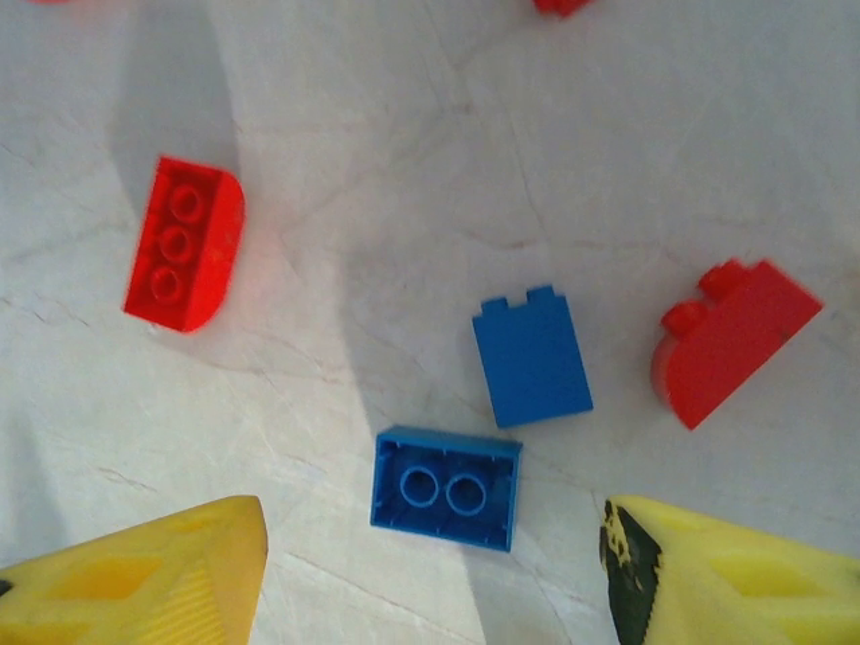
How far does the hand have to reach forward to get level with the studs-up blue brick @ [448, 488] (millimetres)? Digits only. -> 64
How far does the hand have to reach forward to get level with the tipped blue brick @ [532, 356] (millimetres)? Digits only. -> 83
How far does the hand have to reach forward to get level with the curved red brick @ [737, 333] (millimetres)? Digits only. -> 59
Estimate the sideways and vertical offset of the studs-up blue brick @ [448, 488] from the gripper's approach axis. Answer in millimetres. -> right 6 / down 52
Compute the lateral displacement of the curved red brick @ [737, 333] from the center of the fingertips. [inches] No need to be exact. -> right 3
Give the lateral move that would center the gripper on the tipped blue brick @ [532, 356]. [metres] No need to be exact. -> right 0.03
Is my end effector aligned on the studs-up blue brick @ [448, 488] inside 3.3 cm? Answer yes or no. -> no
